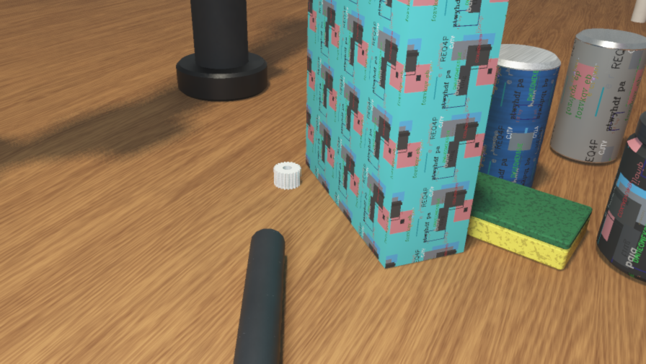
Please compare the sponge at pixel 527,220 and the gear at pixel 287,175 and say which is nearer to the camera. sponge
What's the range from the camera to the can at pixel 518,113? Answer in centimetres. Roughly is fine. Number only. 45
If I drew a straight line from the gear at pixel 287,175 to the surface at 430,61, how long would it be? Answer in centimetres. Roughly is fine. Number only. 20
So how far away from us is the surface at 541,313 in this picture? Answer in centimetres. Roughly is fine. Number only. 36
